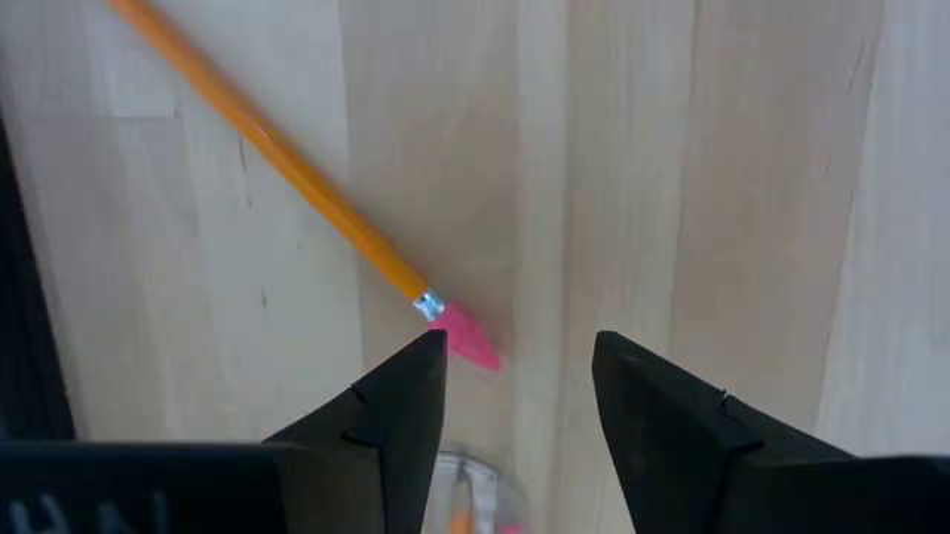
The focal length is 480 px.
My fingers vs the orange pencil at <282, 156>: how far apart, left to right in cm? Answer in JSON. Count right as positive. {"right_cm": -6.5}
up or down in the cam view to aim at the orange pencil at <282, 156>
Answer in JSON. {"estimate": "up"}
Quick check: fingertips to the orange pencil at <282, 156>, along the approach axis, how far in cm? Answer in JSON. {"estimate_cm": 4.0}
